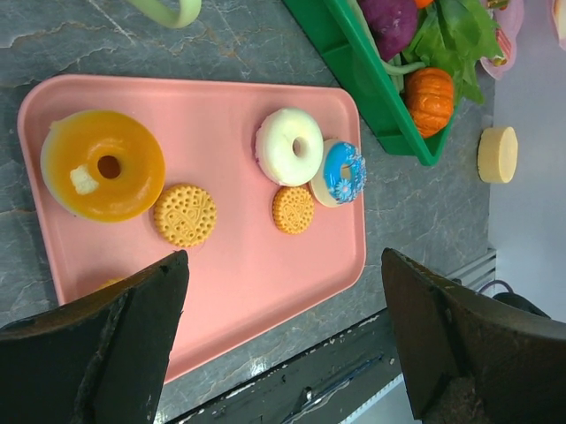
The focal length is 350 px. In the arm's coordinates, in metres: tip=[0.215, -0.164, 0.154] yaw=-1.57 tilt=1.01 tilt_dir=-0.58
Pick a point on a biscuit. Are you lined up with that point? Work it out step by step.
Biscuit: pixel (186, 209)
Going straight down, the gripper lands at: (162, 230)
Offset right in the picture ≈ 0.018 m
Offset up in the picture ≈ 0.014 m
Picture right, in the arm's axes = (cos(yaw), sin(yaw)) = (cos(-1.57), sin(-1.57)) = (0.001, -1.000)
Picture up, in the arm's axes = (-sin(yaw), cos(yaw)) = (1.000, 0.001)
Move = offset right * picture right + offset up * picture up = 0.018 * (0.001, -1.000) + 0.014 * (1.000, 0.001) = (0.014, -0.018) m
Goal = tip + move = (0.215, -0.164) + (0.014, -0.018) = (0.229, -0.182) m
Length of the move = sqrt(0.014^2 + (-0.018)^2) = 0.023 m
Lined up (within 0.02 m)? 0.023 >= 0.02, so no
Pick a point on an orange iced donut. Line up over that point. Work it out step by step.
Orange iced donut: pixel (103, 163)
Going straight down, the gripper lands at: (162, 230)
Offset right in the picture ≈ -0.042 m
Offset up in the picture ≈ 0.045 m
Picture right, in the arm's axes = (cos(yaw), sin(yaw)) = (cos(-1.57), sin(-1.57)) = (0.001, -1.000)
Picture up, in the arm's axes = (-sin(yaw), cos(yaw)) = (1.000, 0.001)
Move = offset right * picture right + offset up * picture up = -0.042 * (0.001, -1.000) + 0.045 * (1.000, 0.001) = (0.045, 0.042) m
Goal = tip + move = (0.215, -0.164) + (0.045, 0.042) = (0.260, -0.122) m
Length of the move = sqrt(0.045^2 + 0.042^2) = 0.062 m
Lined up to begin with (within 0.02 m)? 0.062 >= 0.02, so no
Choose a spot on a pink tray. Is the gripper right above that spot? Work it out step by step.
Pink tray: pixel (258, 276)
Going straight down, the gripper lands at: (162, 230)
Offset right in the picture ≈ 0.094 m
Offset up in the picture ≈ -0.052 m
Picture right, in the arm's axes = (cos(yaw), sin(yaw)) = (cos(-1.57), sin(-1.57)) = (0.001, -1.000)
Picture up, in the arm's axes = (-sin(yaw), cos(yaw)) = (1.000, 0.001)
Move = offset right * picture right + offset up * picture up = 0.094 * (0.001, -1.000) + (-0.052) * (1.000, 0.001) = (-0.052, -0.094) m
Goal = tip + move = (0.215, -0.164) + (-0.052, -0.094) = (0.163, -0.258) m
Length of the move = sqrt((-0.052)^2 + (-0.094)^2) = 0.107 m
Lined up (within 0.02 m)? 0.107 >= 0.02, so no
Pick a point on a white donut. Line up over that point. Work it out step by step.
White donut: pixel (289, 141)
Going straight down, the gripper lands at: (162, 230)
Offset right in the picture ≈ 0.102 m
Offset up in the picture ≈ 0.069 m
Picture right, in the arm's axes = (cos(yaw), sin(yaw)) = (cos(-1.57), sin(-1.57)) = (0.001, -1.000)
Picture up, in the arm's axes = (-sin(yaw), cos(yaw)) = (1.000, 0.001)
Move = offset right * picture right + offset up * picture up = 0.102 * (0.001, -1.000) + 0.069 * (1.000, 0.001) = (0.069, -0.102) m
Goal = tip + move = (0.215, -0.164) + (0.069, -0.102) = (0.284, -0.266) m
Length of the move = sqrt(0.069^2 + (-0.102)^2) = 0.123 m
Lined up to begin with (within 0.02 m)? 0.123 >= 0.02, so no
